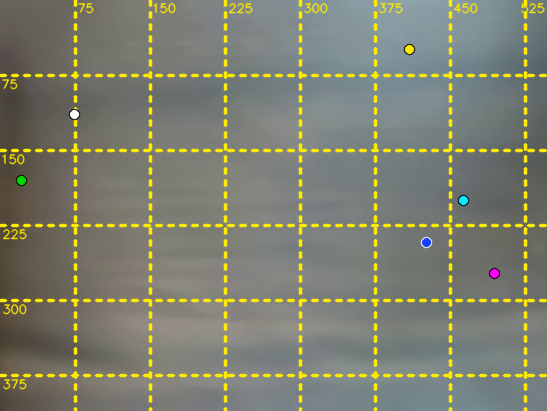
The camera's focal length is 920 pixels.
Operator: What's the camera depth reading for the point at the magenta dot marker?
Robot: 217 millimeters
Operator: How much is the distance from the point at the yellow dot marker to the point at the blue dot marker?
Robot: 52 millimeters
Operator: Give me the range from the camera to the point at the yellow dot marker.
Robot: 243 millimeters
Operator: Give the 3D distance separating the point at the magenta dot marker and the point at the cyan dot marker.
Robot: 21 millimeters
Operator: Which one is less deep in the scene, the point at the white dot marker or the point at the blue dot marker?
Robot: The point at the blue dot marker
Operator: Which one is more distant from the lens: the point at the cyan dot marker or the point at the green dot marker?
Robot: The point at the green dot marker
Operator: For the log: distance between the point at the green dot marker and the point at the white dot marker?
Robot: 22 millimeters
